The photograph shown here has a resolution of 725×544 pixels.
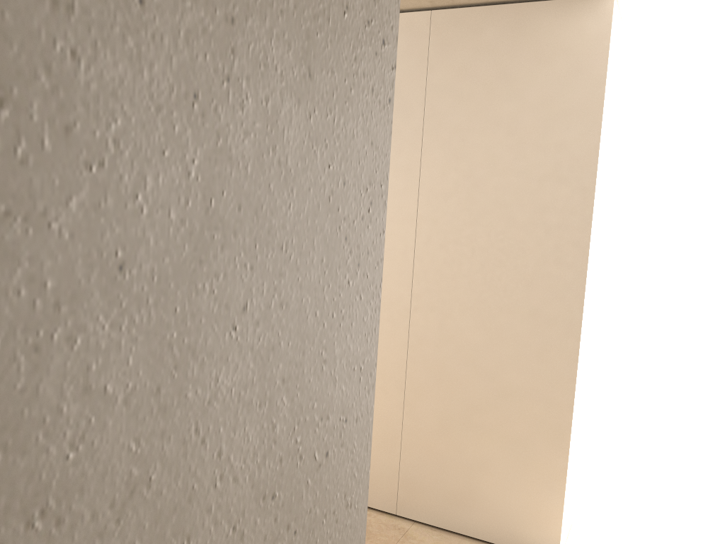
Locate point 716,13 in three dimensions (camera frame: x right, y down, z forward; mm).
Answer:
(1567, -1141, 2777)

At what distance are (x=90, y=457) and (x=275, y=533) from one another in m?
0.17

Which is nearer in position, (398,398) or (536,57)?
(536,57)

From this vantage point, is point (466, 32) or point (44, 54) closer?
point (44, 54)

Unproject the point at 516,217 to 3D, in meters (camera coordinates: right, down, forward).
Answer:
(0.69, -0.25, 2.82)

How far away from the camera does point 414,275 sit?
305cm

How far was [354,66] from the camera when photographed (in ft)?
1.41

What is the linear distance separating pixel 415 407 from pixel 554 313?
83cm

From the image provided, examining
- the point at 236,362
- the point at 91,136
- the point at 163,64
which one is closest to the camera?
the point at 91,136

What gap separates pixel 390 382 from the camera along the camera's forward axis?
3150 mm

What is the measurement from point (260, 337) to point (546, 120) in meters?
2.61

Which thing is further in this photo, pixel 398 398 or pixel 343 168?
pixel 398 398

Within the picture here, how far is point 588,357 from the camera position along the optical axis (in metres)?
3.13

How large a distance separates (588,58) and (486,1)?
0.53m

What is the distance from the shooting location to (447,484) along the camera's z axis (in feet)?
10.0

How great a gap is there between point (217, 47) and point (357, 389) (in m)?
0.28

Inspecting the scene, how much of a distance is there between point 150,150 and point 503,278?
2694mm

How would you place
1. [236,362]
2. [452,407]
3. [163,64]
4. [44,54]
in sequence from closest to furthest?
[44,54] < [163,64] < [236,362] < [452,407]

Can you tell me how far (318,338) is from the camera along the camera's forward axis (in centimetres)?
42

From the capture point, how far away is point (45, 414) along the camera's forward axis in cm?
24

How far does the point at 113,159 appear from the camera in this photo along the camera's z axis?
254mm

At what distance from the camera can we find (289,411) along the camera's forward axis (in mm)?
399

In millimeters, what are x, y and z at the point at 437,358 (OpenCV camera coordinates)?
(361, 415, 3031)
